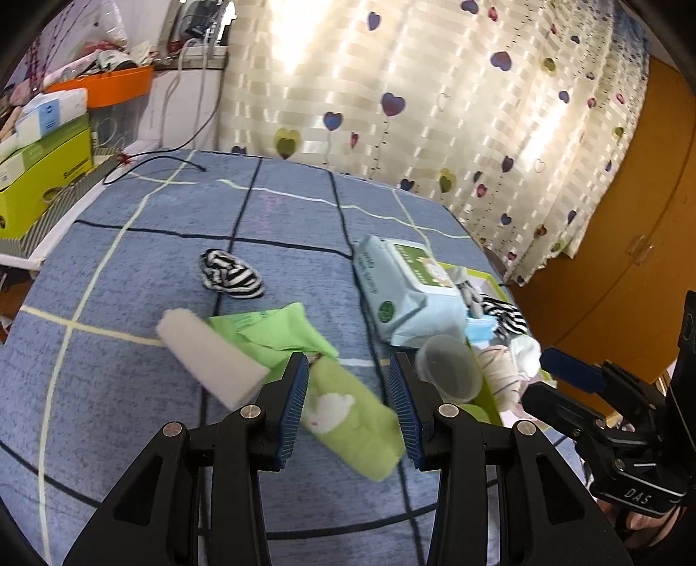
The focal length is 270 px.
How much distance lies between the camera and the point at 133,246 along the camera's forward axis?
25.0 cm

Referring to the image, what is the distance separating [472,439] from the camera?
0.062 metres

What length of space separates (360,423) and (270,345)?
10.2 centimetres

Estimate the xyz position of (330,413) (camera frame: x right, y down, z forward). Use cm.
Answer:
(-1.2, 9.2, 18.8)

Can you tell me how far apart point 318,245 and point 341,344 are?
6.09 inches

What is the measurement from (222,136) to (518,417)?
725 millimetres

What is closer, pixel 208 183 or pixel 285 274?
pixel 285 274

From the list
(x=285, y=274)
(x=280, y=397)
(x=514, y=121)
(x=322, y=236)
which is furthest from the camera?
(x=514, y=121)

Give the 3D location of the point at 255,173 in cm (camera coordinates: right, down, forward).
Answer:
(-17.4, -22.8, 45.9)

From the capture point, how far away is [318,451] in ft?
0.615

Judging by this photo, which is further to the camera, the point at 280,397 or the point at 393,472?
the point at 393,472

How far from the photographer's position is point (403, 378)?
0.098 m

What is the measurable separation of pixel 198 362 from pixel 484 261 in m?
0.545

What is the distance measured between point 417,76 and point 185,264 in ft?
2.107

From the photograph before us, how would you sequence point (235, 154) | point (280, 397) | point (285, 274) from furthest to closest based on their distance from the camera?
1. point (235, 154)
2. point (285, 274)
3. point (280, 397)

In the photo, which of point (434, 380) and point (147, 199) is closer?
point (434, 380)

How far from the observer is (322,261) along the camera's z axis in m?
0.344

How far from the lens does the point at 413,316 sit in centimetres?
25.5

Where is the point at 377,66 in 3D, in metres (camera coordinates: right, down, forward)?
(0.074, -0.533, 0.464)

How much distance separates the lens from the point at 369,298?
312 millimetres

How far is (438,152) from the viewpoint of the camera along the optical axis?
64.5 cm

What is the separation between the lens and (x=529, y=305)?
995mm

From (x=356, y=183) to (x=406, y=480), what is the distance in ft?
1.858
